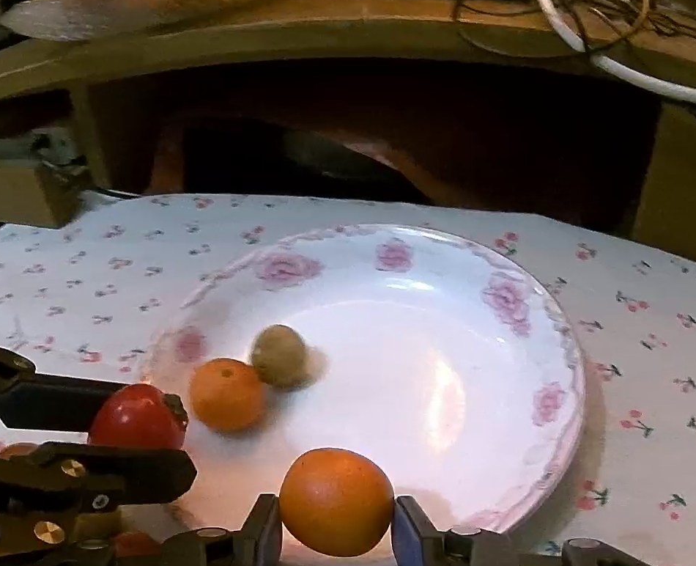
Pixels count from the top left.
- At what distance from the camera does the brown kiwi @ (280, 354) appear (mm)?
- The depth is 226 millimeters.
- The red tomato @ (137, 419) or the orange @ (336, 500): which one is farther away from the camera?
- My answer is the red tomato.
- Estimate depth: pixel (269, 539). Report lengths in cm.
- About 10.7 centimeters from the camera.
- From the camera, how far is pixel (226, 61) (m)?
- That's 0.316 meters.
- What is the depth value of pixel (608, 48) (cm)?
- It's 24.0 centimeters away.
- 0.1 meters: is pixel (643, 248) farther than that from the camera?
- Yes.
